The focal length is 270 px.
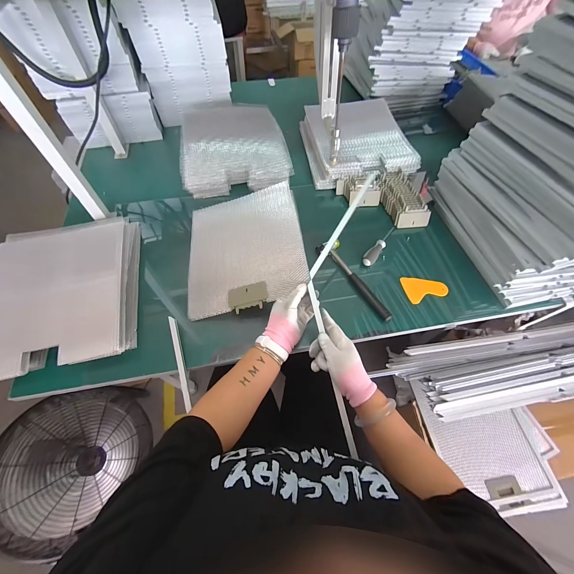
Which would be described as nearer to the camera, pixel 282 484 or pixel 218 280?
pixel 282 484

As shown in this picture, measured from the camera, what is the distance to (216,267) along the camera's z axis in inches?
24.28

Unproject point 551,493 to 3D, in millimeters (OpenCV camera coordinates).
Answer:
(682, 533, 684)

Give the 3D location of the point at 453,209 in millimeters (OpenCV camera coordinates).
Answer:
(428, -199, 696)

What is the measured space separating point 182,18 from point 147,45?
0.413ft

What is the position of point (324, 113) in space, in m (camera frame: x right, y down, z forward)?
(0.052, -0.244, 0.382)

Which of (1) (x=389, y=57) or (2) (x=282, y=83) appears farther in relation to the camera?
(2) (x=282, y=83)

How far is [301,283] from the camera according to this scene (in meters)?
0.541

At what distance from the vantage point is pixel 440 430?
73.9cm

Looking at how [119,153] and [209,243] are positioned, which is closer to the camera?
[209,243]

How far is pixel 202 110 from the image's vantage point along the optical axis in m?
0.824

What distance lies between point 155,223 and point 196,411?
0.983 meters

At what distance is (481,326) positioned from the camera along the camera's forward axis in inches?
45.02

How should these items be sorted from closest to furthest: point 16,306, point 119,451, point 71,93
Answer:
point 16,306 → point 71,93 → point 119,451

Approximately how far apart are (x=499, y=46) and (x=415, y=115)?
30.93 inches

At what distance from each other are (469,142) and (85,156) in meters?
1.069

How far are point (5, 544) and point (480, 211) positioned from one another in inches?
55.34

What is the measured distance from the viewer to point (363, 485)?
287mm

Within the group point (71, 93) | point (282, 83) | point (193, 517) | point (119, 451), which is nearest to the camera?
point (193, 517)

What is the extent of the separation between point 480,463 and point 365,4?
1547 mm

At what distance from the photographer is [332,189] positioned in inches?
31.98

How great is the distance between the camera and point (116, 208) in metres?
0.734

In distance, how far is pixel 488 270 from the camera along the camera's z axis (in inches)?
24.76
